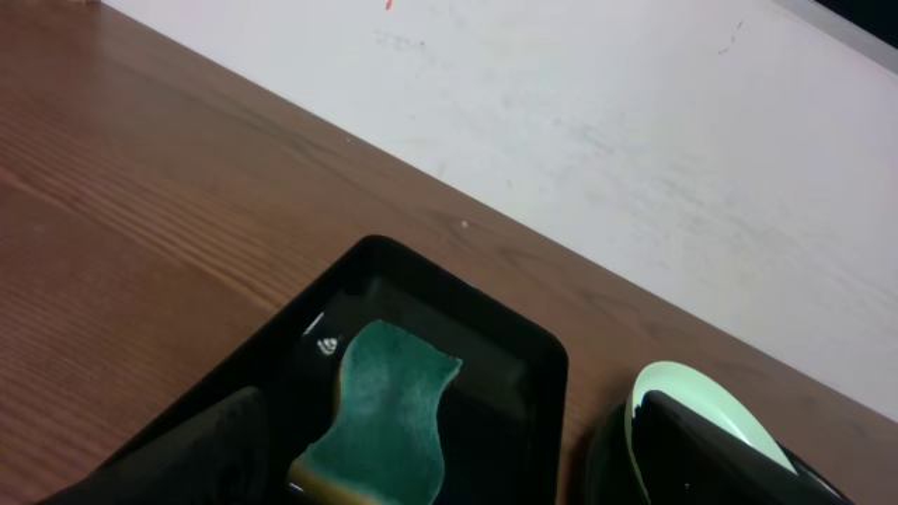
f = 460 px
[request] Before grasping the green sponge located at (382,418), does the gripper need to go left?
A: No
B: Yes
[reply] B
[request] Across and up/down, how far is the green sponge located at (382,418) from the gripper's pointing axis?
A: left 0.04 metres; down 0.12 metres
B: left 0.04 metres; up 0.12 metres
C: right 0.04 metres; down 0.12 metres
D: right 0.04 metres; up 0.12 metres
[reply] A
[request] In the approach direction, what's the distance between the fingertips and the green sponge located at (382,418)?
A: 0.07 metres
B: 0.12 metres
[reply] B
